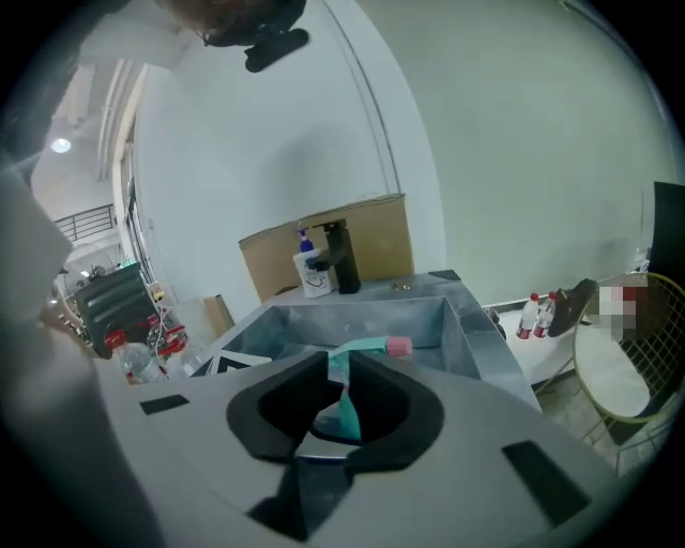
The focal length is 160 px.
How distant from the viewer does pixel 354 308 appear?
0.338m

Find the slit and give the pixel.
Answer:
[344, 412]

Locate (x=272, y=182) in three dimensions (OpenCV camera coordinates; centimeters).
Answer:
(-22.2, -28.7, 47.0)

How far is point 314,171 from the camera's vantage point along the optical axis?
1.386 feet

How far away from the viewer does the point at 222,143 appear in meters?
0.466

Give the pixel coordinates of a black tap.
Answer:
(344, 257)

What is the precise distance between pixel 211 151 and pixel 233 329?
73.9cm

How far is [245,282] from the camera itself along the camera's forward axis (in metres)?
0.675

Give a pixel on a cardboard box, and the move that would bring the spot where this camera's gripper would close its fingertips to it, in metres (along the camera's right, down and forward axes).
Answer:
(375, 241), offset (0.098, -0.128, 0.306)

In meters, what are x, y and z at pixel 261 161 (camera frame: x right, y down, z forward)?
(-0.264, -0.367, 0.453)

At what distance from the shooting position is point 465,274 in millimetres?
518

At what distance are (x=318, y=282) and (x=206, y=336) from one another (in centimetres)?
99.5

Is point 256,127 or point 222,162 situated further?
point 222,162

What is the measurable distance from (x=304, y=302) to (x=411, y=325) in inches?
9.99

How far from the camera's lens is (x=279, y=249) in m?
0.531

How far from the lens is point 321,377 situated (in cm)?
8.8

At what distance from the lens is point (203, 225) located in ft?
2.141

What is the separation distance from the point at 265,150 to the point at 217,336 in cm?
112.5

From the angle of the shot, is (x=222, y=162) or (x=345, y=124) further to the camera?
(x=222, y=162)

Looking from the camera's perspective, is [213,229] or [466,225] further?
[213,229]

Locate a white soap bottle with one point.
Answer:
[311,272]
